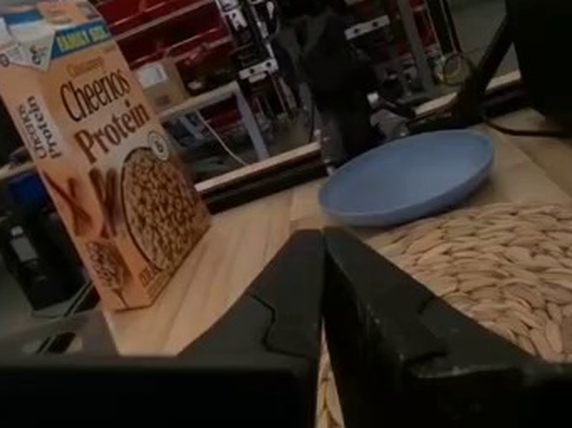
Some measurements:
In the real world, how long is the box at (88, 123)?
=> 33.3 cm
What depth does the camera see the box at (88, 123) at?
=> 58.7 cm
